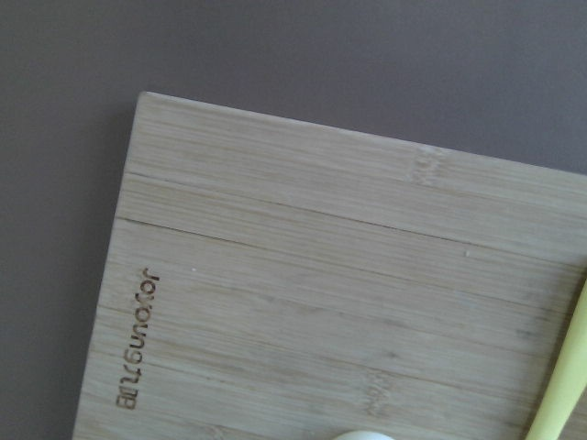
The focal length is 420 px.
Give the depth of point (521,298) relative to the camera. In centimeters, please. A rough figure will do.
20
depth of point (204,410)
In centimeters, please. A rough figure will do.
21
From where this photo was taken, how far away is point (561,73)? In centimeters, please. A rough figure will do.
21
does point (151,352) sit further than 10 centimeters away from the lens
yes
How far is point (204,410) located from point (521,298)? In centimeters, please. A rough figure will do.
16
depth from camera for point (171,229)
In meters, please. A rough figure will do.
0.21
